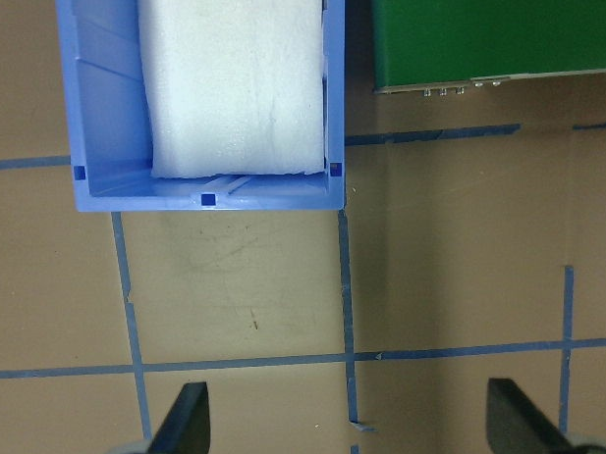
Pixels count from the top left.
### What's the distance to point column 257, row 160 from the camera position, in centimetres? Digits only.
43.9

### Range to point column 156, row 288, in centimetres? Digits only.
50.3

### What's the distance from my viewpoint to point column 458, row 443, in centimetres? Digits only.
52.7

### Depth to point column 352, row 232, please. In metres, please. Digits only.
0.485

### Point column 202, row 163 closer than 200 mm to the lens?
No.

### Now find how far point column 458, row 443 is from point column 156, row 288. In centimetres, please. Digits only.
39.0

